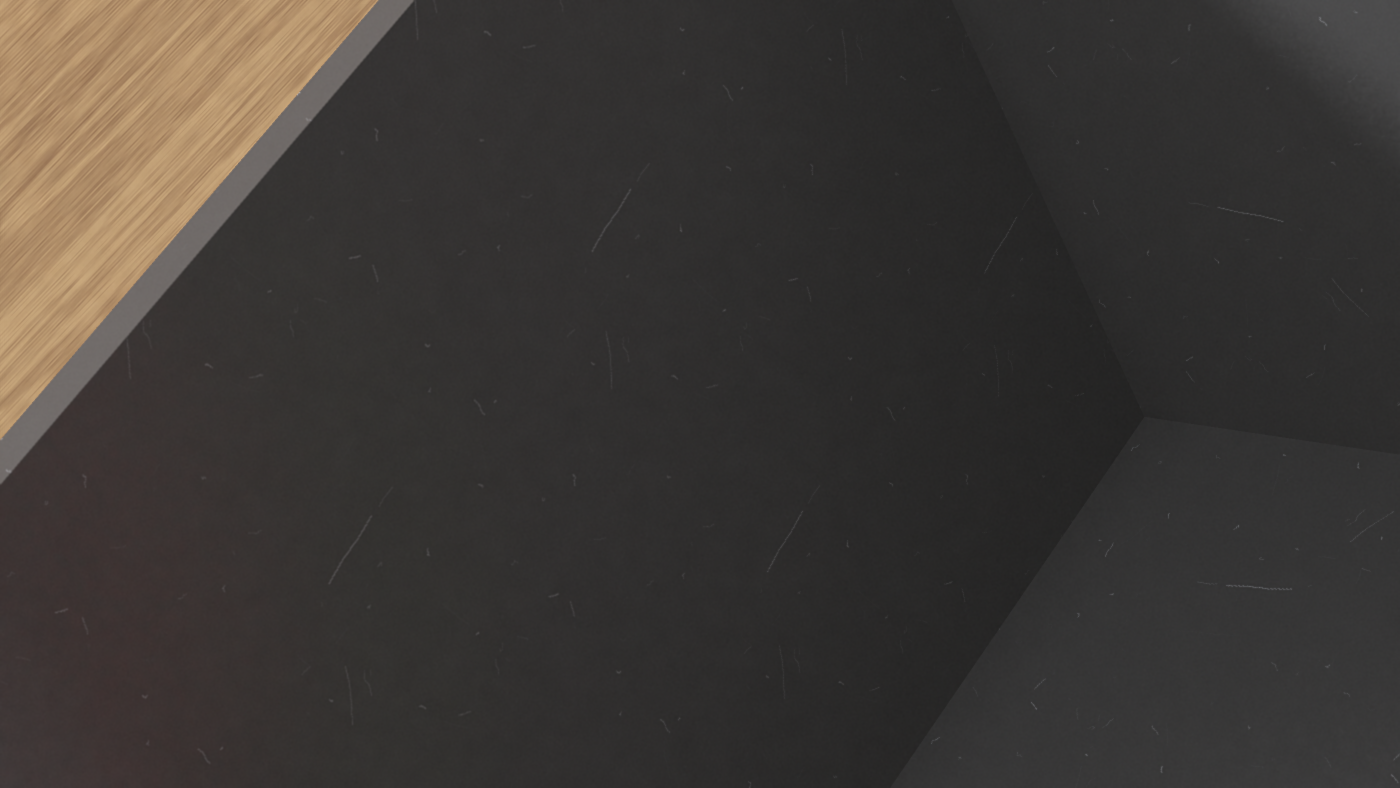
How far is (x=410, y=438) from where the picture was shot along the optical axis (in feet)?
2.643

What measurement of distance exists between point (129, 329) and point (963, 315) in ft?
0.745

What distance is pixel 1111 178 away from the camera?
924mm

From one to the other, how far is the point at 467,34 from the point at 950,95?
0.142 m

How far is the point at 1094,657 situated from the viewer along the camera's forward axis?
0.930 m

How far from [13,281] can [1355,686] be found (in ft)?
1.489

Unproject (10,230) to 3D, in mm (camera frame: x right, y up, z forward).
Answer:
(-183, 43, 1210)

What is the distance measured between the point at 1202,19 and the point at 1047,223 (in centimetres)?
8.4

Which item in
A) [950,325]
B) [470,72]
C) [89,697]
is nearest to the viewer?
[89,697]

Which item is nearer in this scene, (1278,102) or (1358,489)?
(1278,102)

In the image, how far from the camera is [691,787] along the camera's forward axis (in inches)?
34.52

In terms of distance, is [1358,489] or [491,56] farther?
[1358,489]

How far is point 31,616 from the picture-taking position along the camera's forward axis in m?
0.743

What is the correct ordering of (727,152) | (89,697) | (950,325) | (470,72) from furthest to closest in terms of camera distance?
(950,325)
(727,152)
(470,72)
(89,697)

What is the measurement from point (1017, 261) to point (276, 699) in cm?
21.8

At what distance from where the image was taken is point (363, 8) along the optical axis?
4.220 feet

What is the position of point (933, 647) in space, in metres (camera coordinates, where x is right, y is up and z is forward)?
(0.048, -0.052, 0.931)

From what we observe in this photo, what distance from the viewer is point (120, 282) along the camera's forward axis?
1.240 meters

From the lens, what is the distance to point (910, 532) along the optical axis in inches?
36.24

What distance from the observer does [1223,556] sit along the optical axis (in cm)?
93.7

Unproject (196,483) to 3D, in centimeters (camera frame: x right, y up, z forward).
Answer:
(-8.5, -1.5, 76.7)

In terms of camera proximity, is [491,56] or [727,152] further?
[727,152]

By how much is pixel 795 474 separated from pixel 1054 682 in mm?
79
